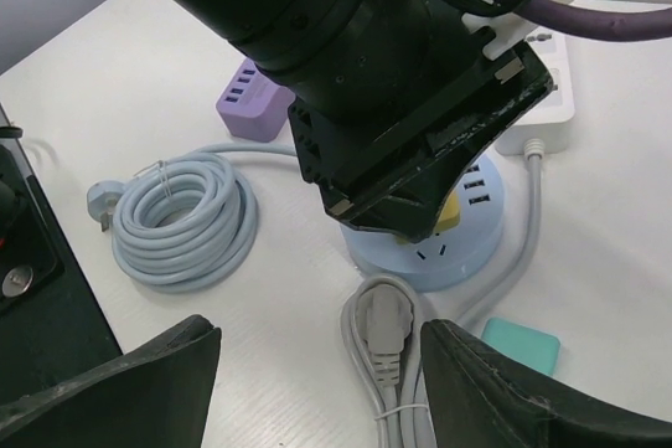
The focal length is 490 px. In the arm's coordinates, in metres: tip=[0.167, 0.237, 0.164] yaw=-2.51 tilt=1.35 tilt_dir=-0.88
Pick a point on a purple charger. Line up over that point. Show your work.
Purple charger: at (253, 101)
Spot straight below the gripper: (386, 406)
Gap right in the picture ≈ -0.094 m
Gap up in the picture ≈ 0.245 m
Picture right, in the arm's axes = (cos(yaw), sin(yaw)) = (cos(-2.51), sin(-2.51)) = (-0.807, -0.590)
Picture up, in the arm's axes = (-sin(yaw), cos(yaw)) = (0.590, -0.807)
Move = gap right × picture right + gap up × picture up = -0.094 × (-0.807, -0.590) + 0.245 × (0.590, -0.807) = (0.220, -0.142) m
New position = tip + move = (0.167, 0.237) + (0.220, -0.142) = (0.387, 0.095) m
Length of the move = √(0.220² + (-0.142)²) = 0.262 m
Lined up before the move (within 0.02 m)? 0.262 ≥ 0.02, so no
